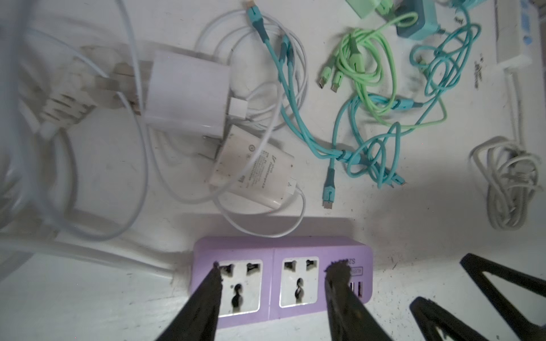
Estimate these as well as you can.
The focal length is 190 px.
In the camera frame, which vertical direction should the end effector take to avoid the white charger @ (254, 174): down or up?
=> down
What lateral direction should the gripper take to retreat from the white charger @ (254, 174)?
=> right
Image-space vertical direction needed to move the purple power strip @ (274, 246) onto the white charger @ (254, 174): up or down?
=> up
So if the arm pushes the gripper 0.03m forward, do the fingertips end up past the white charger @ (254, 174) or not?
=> no
